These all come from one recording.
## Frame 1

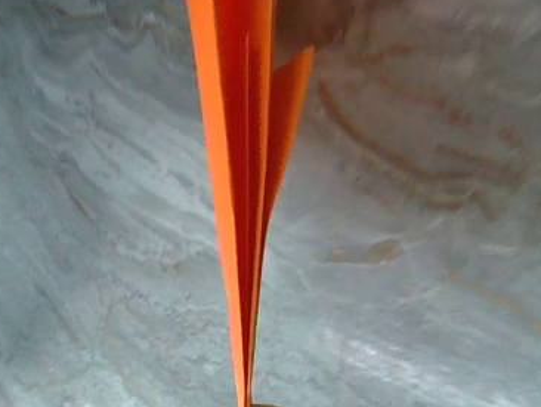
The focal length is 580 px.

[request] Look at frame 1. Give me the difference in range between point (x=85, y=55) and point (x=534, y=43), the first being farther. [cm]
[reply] 10.1
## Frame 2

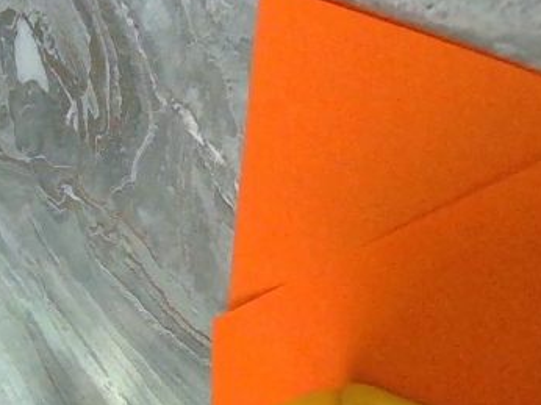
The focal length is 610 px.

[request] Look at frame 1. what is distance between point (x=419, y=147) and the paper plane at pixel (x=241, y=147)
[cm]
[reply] 8.1
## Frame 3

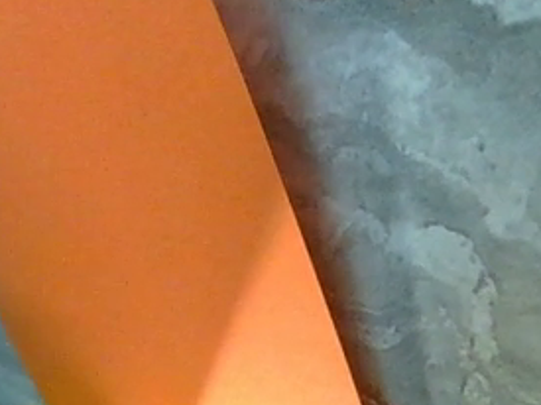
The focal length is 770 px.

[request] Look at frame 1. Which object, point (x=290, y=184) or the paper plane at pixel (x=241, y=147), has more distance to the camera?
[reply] point (x=290, y=184)
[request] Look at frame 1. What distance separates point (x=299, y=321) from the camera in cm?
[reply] 18.0
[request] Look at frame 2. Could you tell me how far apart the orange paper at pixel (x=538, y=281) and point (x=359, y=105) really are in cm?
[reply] 3.1
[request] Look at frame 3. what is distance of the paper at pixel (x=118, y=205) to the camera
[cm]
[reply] 12.4
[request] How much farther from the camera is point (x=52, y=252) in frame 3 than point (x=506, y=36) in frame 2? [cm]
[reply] 8.1
